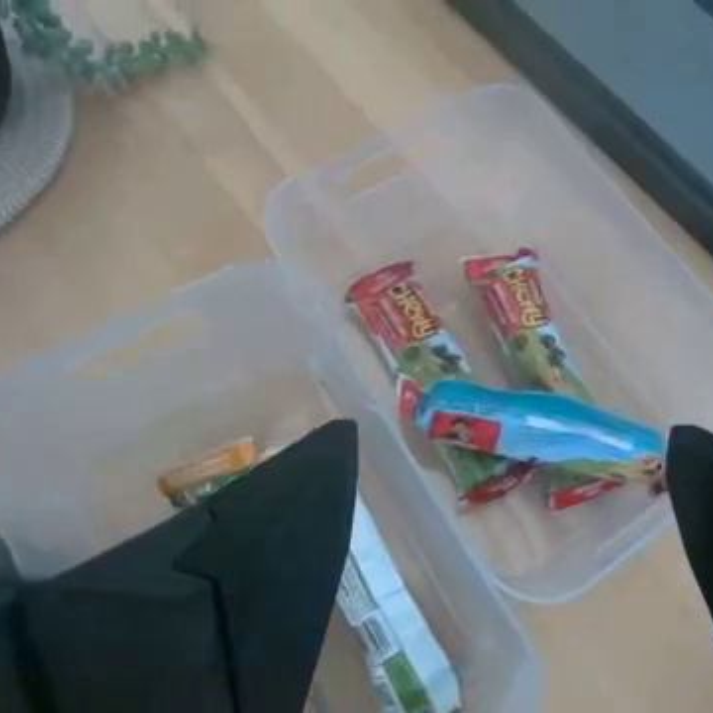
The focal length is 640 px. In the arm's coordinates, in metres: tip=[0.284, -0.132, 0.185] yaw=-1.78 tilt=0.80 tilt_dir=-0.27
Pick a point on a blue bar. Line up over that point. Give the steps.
Blue bar: at (539, 424)
Where the gripper would land: (451, 580)
Gap right in the picture ≈ 0.036 m
Gap up in the picture ≈ 0.060 m
Picture right, in the arm's axes = (cos(yaw), sin(yaw)) = (cos(-1.78), sin(-1.78)) = (-0.208, -0.978)
Picture up, in the arm's axes = (-sin(yaw), cos(yaw)) = (0.978, -0.208)
Move = gap right · picture right + gap up · picture up = 0.036 · (-0.208, -0.978) + 0.060 · (0.978, -0.208) = (0.051, -0.048) m
New position = tip + move = (0.284, -0.132) + (0.051, -0.048) = (0.335, -0.180) m
Length of the move = √(0.051² + (-0.048)²) = 0.070 m
Lined up already (within 0.02 m)? 0.070 ≥ 0.02, so no
